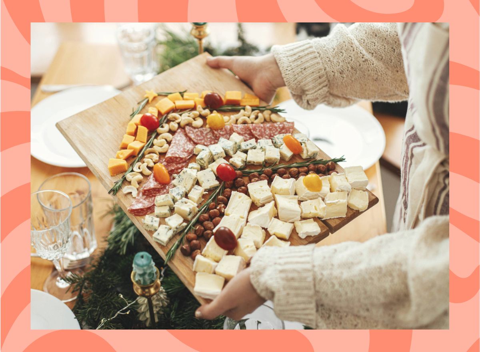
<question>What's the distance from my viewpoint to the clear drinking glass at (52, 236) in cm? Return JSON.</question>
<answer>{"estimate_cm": 92.8}</answer>
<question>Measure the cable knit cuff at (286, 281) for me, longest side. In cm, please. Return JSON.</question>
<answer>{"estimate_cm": 10.5}</answer>
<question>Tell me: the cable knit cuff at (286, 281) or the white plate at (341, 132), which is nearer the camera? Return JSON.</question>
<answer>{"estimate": "cable knit cuff"}</answer>
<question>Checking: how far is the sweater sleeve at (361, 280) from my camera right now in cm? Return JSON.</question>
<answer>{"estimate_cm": 73.6}</answer>
